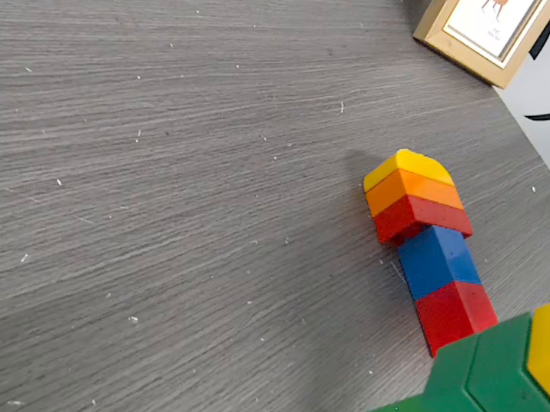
Operator: With pixel x=448, y=386 as zero, what's the depth of pixel x=447, y=214? I need it in millimeters. A rough figure will do.
Robot: 182 mm
Operator: With pixel x=119, y=292 as zero, what's the depth of pixel x=186, y=51? I need it in millimeters. A rough figure will do.
Robot: 122 mm
Operator: With pixel x=141, y=165 as zero, what's the depth of pixel x=181, y=24? I need it in millimeters. A rough figure will do.
Robot: 88 mm
Operator: In this photo, does pixel x=382, y=314 lie less than 500 mm from the point the shot was taken from? Reply YES or NO.
Robot: YES
Operator: Straight-line distance, pixel x=447, y=214 to pixel x=119, y=292? I need it in millimeters. A rough figure will do.
Robot: 240 mm
